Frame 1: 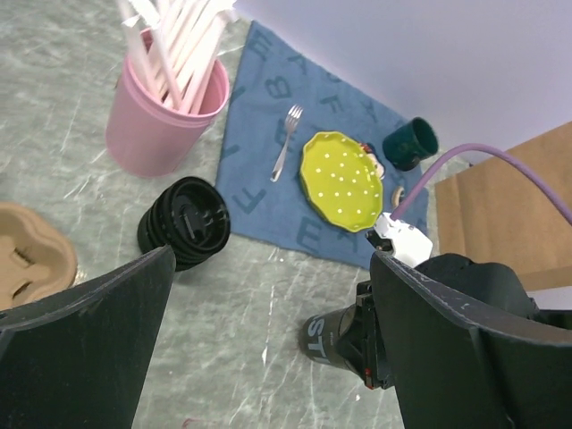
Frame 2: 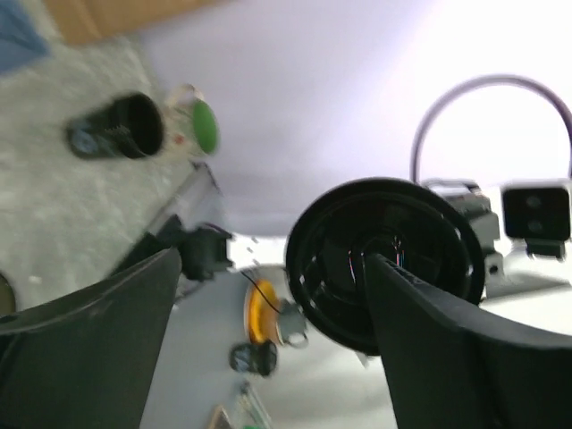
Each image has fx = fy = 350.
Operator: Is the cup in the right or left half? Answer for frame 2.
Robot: Left
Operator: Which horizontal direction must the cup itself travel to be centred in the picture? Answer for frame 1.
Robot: Left
